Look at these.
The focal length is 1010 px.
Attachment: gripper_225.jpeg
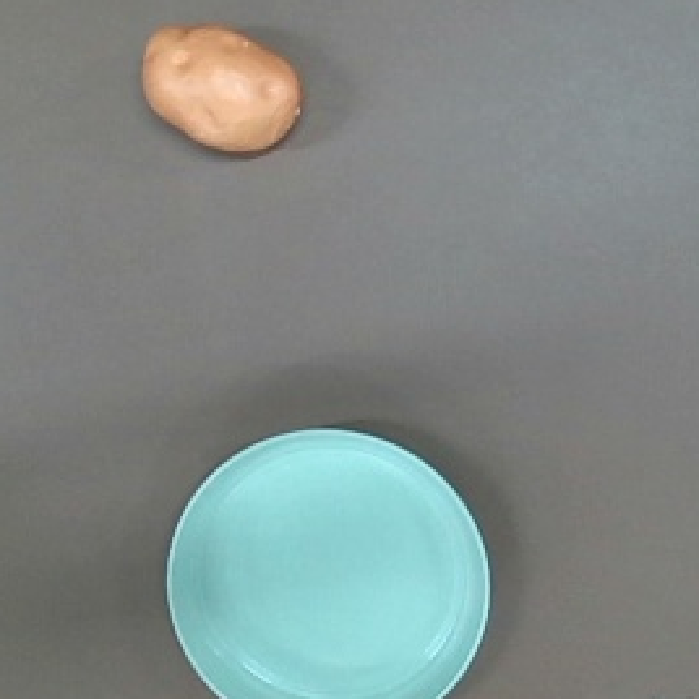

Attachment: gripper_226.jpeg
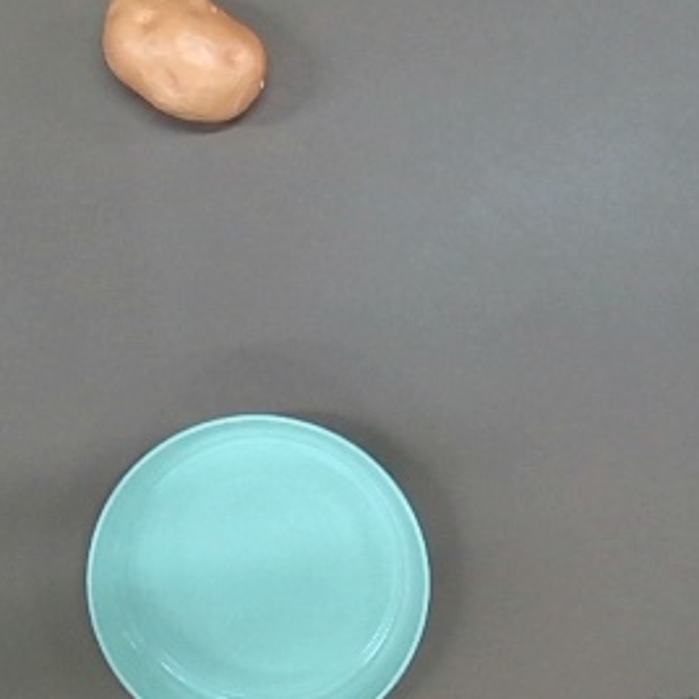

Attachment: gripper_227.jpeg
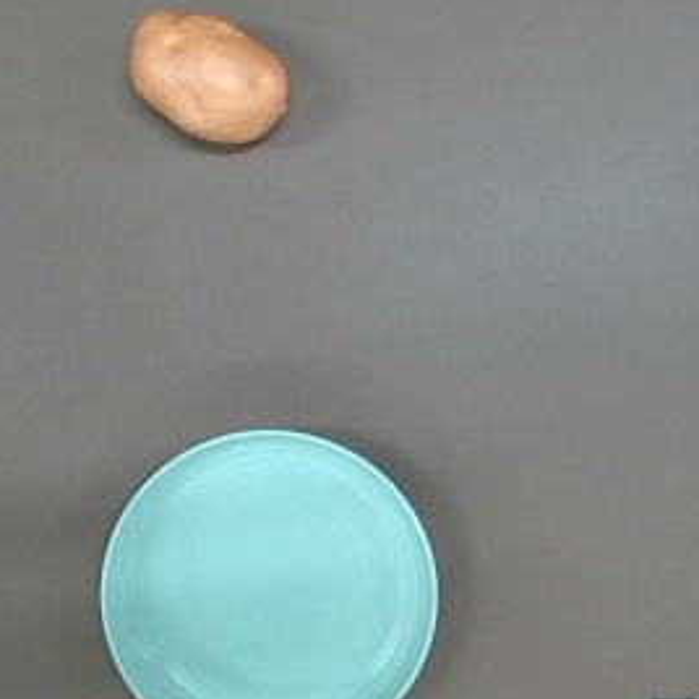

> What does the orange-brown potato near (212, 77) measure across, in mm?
91 millimeters
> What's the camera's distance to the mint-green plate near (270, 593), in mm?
612 millimeters
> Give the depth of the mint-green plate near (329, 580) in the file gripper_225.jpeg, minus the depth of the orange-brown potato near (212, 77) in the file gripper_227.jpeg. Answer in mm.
83 millimeters
